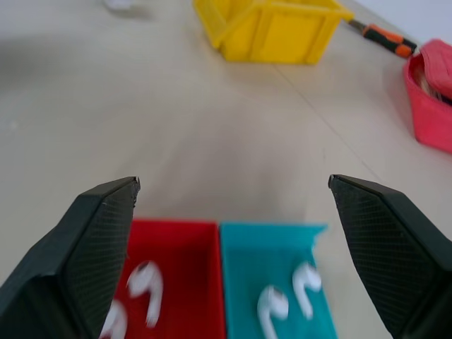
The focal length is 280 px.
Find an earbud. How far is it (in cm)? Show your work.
Location: (145, 279)
Edges: (140, 264), (156, 323)
Size in the image = √((156 − 140)² + (323 − 264)²) = 61 px
Actual size ≈ 3.5 cm
Distance = focal length × actual size / size in the image = 280 × 3.5 / 61 = 16.1 cm
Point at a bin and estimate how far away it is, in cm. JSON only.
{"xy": [258, 31], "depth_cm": 34.1}
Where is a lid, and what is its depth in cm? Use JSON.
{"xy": [400, 253], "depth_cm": 6.5}
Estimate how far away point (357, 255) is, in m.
0.084
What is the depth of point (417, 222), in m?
0.065
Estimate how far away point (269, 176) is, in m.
0.261
